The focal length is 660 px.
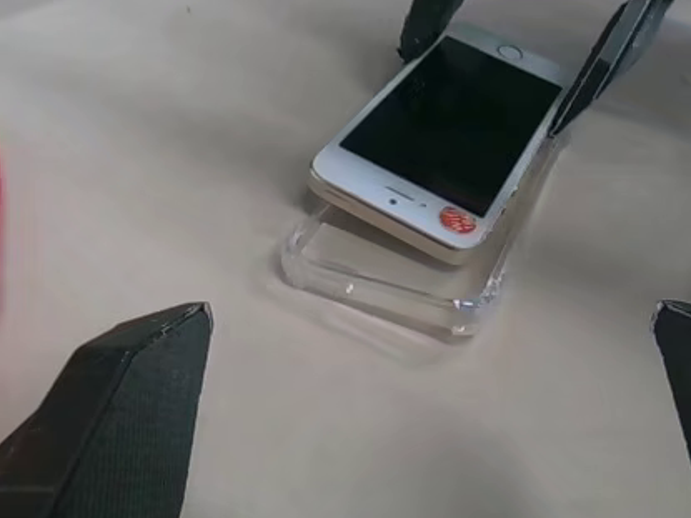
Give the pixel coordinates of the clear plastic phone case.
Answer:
(398, 287)

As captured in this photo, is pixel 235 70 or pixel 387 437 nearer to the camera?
pixel 387 437

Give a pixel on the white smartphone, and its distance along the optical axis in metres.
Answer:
(438, 139), 0.213 metres

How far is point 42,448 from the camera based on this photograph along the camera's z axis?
0.205 ft

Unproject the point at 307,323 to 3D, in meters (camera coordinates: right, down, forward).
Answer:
(-0.009, 0.016, 0.162)

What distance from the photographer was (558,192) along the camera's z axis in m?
0.217

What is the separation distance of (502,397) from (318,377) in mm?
43

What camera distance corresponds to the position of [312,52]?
0.267m

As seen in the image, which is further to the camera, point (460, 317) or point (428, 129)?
point (428, 129)

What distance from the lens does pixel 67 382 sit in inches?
2.81

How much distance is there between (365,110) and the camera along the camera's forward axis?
21.8 cm

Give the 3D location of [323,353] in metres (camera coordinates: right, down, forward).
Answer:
(-0.005, 0.023, 0.155)

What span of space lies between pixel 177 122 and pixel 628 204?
0.496 ft

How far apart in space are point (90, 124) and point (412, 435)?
14.2cm

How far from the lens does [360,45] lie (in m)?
0.278

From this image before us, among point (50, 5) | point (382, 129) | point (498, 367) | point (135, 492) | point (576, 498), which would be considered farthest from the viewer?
point (50, 5)

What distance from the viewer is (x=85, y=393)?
0.069m

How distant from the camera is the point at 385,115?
0.218 m

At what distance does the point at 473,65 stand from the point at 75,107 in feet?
0.460
